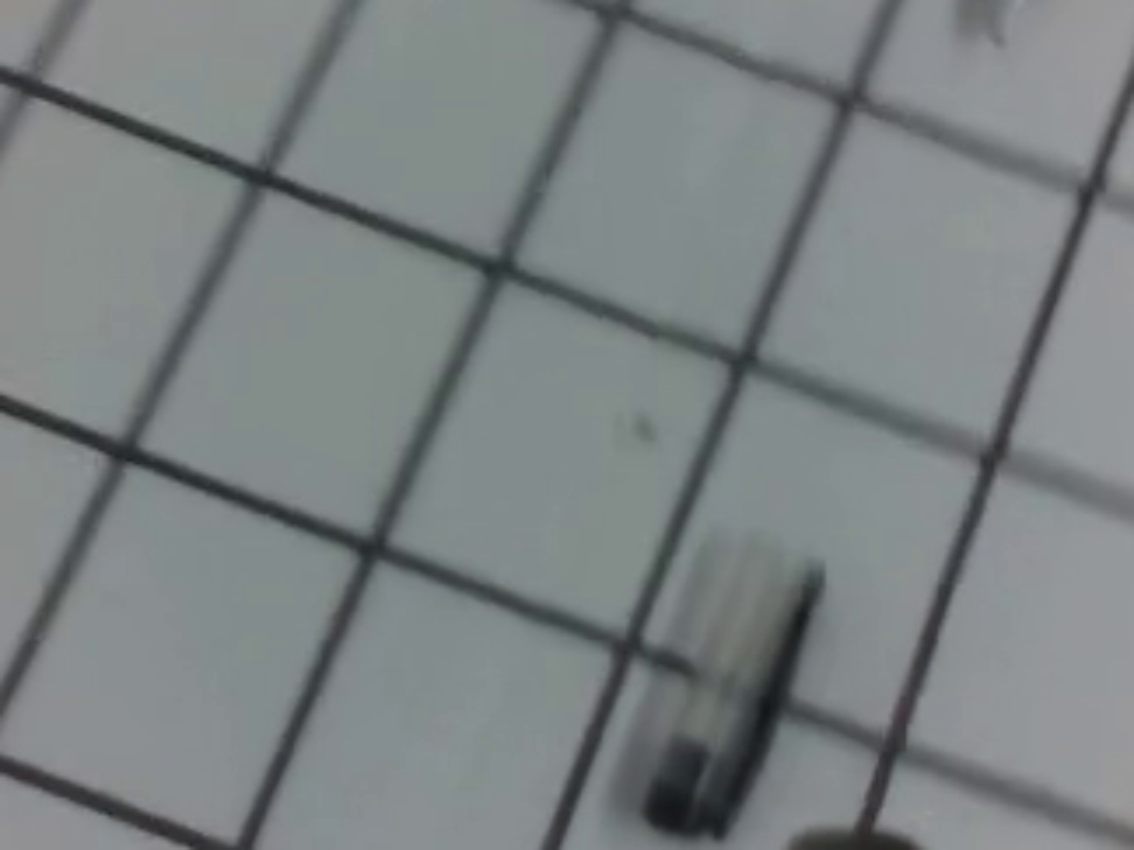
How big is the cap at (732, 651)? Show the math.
Physical span ≈ 4.8 cm
Opposite edges: (669, 833), (769, 546)
Span in the image = sqrt((769 - 669)^2 + (833 - 546)^2) = 304 px
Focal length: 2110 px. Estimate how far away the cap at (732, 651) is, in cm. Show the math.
Depth = focal length * physical span / span in the image = 2110 * 4.8 / 304 = 33.3 cm
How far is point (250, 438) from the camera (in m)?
0.340
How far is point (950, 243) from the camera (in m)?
0.349
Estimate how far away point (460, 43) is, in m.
0.363
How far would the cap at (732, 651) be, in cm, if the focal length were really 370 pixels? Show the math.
Depth = focal length * physical span / span in the image = 370 * 4.8 / 304 = 5.8 cm
